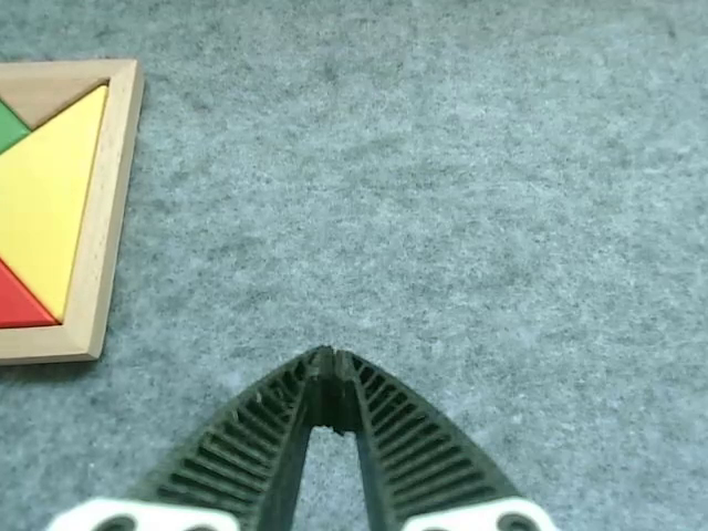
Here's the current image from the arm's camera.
Q: Say the depth of the surface at (139, 392). No need to be exact.
A: about 16 centimetres
Q: Could you check if the surface at (476, 209) is closer to the camera than 7.9 centimetres? True or false?
A: false
Q: Distance of the surface at (120, 233) from the lens? No need to be exact.
A: about 18 centimetres
Q: Need depth of the surface at (290, 229) from the camera. No need to be exact.
A: about 18 centimetres
